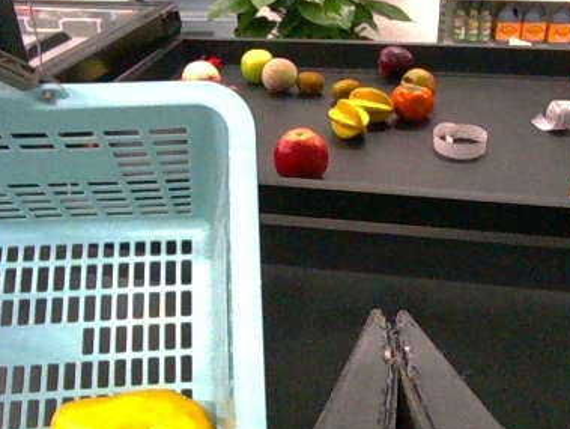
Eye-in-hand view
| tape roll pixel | (459, 139) |
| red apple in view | YES |
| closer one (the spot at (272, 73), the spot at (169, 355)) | the spot at (169, 355) |
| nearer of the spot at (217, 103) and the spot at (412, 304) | the spot at (217, 103) |
